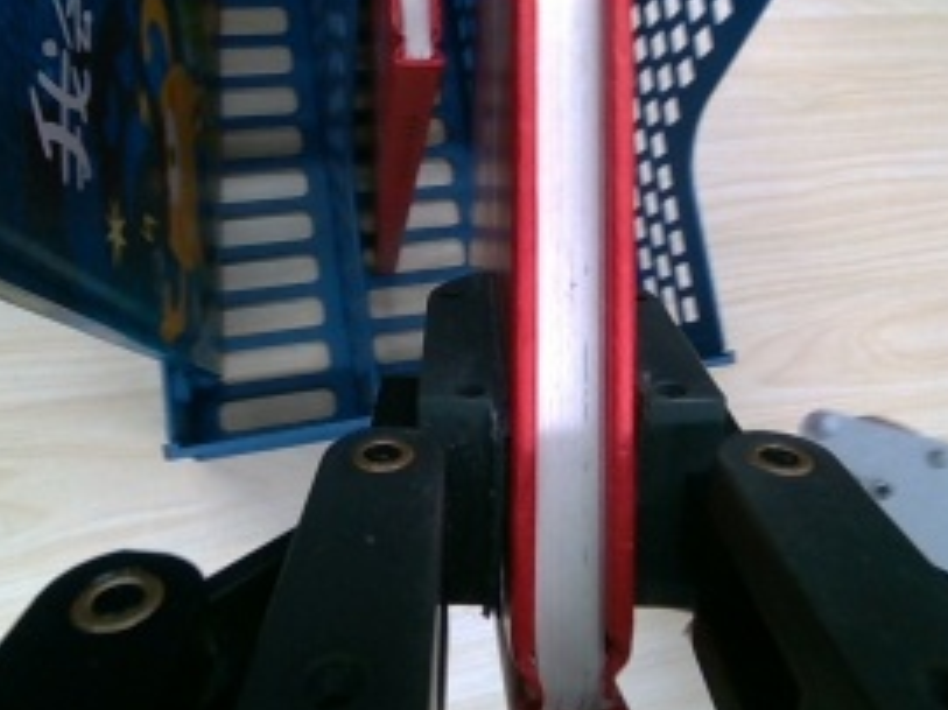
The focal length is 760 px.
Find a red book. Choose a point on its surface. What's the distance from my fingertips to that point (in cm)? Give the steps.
Where the fingertips would meet: pixel (538, 353), depth ≈ 11.4 cm
Red book: pixel (554, 82), depth ≈ 8.7 cm
Forward = object depth - fingertip depth = 8.7 - 11.4 = -2.7 cm
Right of the fingertips ≈ 0.0 cm
Down from the fingertips ≈ -3.3 cm
Total distance = √(forward² + right² + down²) = √((-2.7)² + 0.0² + (-3.3)²) = 4.3 cm
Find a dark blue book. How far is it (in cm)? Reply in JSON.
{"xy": [19, 155], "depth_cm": 14.3}
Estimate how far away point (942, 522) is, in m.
0.18
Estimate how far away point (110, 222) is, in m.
0.20
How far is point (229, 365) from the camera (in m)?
0.39
